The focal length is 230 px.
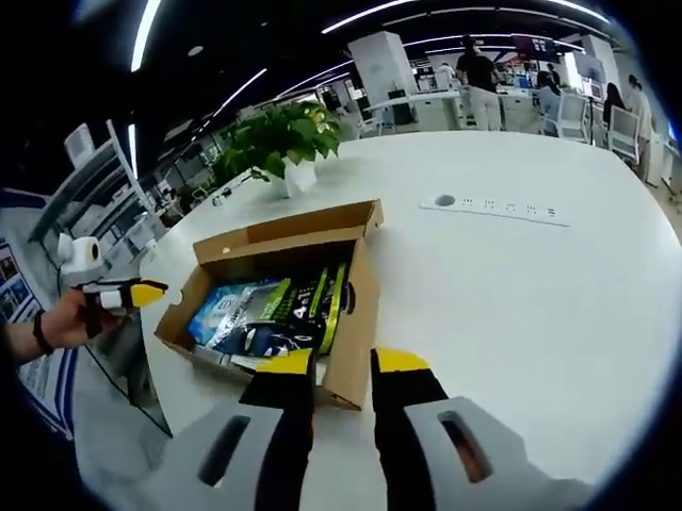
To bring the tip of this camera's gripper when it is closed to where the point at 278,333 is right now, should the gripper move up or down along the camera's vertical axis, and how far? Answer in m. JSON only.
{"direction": "down", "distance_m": 0.022}

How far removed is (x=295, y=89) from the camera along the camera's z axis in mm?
4775

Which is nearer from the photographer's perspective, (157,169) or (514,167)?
(514,167)

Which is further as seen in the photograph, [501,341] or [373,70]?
[373,70]

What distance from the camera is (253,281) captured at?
32.2cm

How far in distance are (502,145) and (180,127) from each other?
6.716 metres

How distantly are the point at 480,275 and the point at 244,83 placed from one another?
624.9cm

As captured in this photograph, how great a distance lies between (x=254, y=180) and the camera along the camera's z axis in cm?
114.4

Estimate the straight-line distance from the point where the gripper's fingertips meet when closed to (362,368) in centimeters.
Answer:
7.8

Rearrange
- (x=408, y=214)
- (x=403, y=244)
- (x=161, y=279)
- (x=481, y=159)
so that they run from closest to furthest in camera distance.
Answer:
(x=403, y=244) < (x=408, y=214) < (x=481, y=159) < (x=161, y=279)

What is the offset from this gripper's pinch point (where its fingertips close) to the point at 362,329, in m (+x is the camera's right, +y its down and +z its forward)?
(0.008, 0.017, 0.074)

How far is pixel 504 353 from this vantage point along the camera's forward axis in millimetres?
160

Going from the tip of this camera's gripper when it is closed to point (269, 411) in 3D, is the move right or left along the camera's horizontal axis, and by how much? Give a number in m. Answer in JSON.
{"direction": "left", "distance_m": 0.034}

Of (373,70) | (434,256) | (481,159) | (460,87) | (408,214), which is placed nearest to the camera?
(434,256)

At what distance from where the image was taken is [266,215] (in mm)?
631

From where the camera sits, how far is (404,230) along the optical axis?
36.2 cm

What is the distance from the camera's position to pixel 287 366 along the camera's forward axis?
85mm

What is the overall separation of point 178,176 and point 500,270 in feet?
21.629

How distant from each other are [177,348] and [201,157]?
21.090 ft

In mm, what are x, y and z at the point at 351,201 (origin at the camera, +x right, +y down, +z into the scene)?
(21, -115, 507)

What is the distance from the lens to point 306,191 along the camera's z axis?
666 millimetres

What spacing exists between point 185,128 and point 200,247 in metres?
6.452

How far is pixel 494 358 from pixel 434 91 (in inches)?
209.33

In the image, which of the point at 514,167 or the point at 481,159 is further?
the point at 481,159

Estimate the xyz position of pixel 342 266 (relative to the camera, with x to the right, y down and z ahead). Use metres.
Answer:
(0.001, 0.016, 0.247)

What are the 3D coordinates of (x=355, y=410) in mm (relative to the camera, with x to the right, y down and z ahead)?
(13, 151, 175)

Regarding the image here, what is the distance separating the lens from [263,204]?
0.726 m
